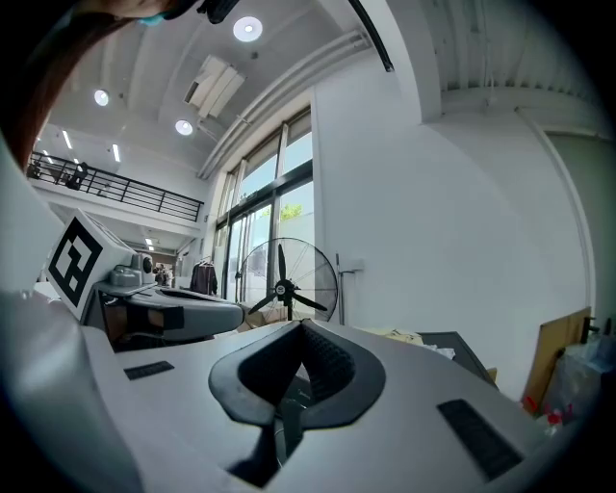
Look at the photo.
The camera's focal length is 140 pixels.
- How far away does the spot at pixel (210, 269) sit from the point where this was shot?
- About 107.8 inches.
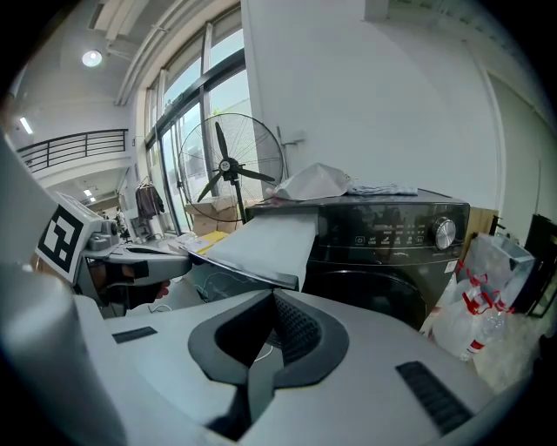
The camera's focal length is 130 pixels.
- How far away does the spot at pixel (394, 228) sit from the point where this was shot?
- About 8.1 inches.
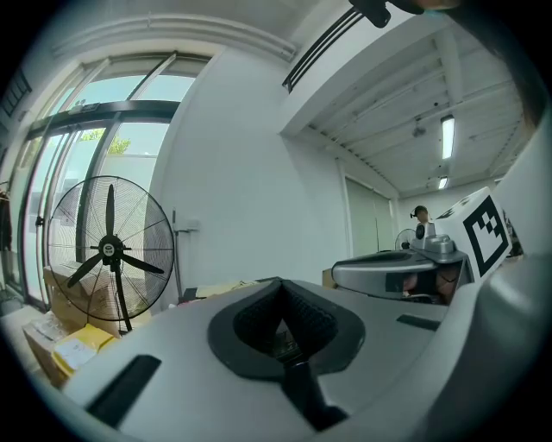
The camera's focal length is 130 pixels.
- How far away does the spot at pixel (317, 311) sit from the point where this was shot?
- About 2.4 inches.
